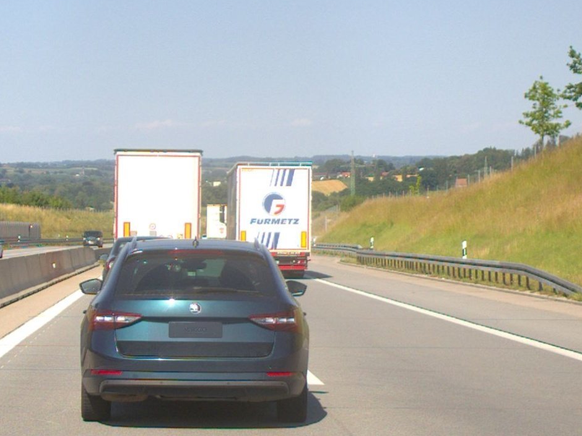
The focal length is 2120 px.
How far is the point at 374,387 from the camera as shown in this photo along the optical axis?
2080 cm

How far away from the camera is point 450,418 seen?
17400 millimetres

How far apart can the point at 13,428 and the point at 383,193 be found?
186ft

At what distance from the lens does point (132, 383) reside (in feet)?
47.3

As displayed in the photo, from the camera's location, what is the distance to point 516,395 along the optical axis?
19.8 m

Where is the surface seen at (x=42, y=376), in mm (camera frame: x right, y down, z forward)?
(-2551, 1626, 21693)

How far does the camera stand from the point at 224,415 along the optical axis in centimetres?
1476

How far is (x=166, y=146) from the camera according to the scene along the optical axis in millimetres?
61543

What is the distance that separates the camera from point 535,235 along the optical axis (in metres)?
77.3

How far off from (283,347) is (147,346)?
94 cm

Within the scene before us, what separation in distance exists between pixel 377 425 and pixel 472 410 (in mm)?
1846

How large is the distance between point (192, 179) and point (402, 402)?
43215mm

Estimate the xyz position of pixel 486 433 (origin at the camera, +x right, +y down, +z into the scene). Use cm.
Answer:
(147, 162, 1606)

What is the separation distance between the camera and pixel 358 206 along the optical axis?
71703 mm

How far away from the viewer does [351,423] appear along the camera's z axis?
16769 mm

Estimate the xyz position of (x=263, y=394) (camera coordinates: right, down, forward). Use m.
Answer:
(-0.19, 1.20, 14.54)

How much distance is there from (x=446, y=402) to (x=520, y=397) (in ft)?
3.80
